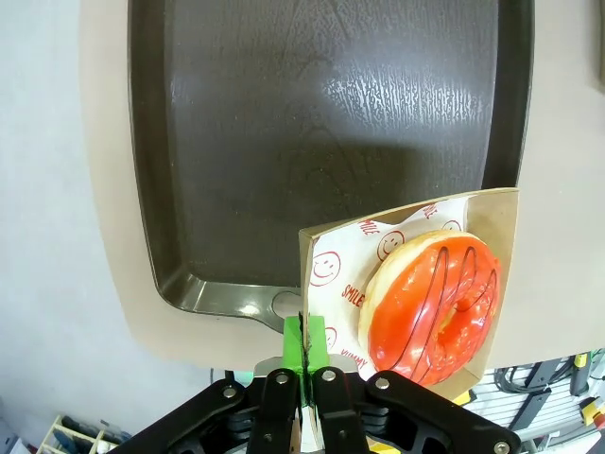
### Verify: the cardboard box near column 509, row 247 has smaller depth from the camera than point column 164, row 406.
Yep.

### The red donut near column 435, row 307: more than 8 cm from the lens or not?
Yep.

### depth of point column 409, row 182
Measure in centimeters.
25.3 cm, roughly.

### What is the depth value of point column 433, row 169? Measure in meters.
That's 0.248 m.

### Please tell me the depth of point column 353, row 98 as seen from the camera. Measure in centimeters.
Roughly 22.9 cm.

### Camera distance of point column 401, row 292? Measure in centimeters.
14.8 cm from the camera.

